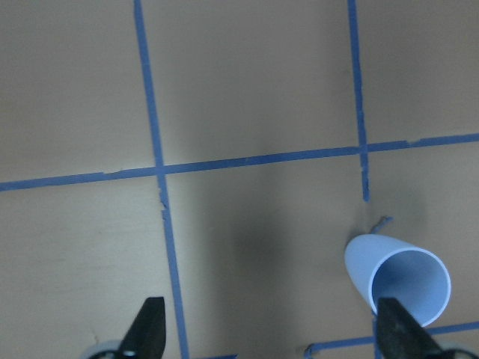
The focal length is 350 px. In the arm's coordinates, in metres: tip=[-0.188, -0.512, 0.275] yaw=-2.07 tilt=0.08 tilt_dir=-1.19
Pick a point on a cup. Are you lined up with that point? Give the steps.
Cup: pixel (423, 288)
Going straight down, the gripper lands at: (241, 214)
Offset right in the picture ≈ 0.207 m
Offset up in the picture ≈ -0.084 m
Picture right, in the arm's axes = (cos(yaw), sin(yaw)) = (cos(-2.07), sin(-2.07)) = (-0.479, -0.878)
Picture up, in the arm's axes = (-sin(yaw), cos(yaw)) = (0.878, -0.479)
Move = offset right * picture right + offset up * picture up = 0.207 * (-0.479, -0.878) + (-0.084) * (0.878, -0.479) = (-0.173, -0.142) m
Target = tip + move = (-0.188, -0.512) + (-0.173, -0.142) = (-0.361, -0.654) m
Length of the move = sqrt((-0.173)^2 + (-0.142)^2) = 0.224 m
Lined up (within 0.02 m)? 0.224 >= 0.02, so no
